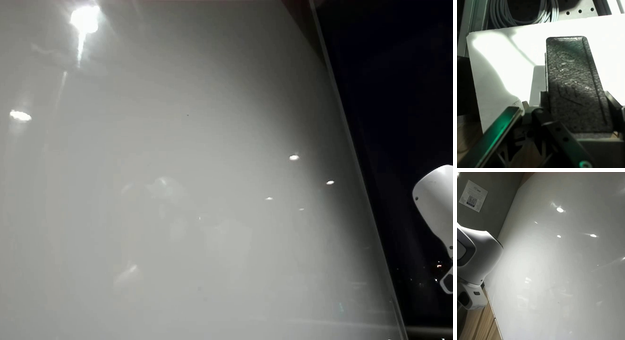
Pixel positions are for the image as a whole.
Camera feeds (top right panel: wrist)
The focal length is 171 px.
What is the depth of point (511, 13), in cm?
33.6
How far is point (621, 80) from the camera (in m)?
0.33
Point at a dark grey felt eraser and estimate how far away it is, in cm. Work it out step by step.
Pixel: (568, 63)
Endpoints: (548, 94), (600, 81)
Size in pixels = sqrt((600 - 548)^2 + (94 - 81)^2) = 54 px
Physical size ≈ 4.9 cm
Distance from the camera = focal length * physical size / size in pixels = 171 * 4.9 / 54 = 15.5 cm
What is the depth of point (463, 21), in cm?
30.5
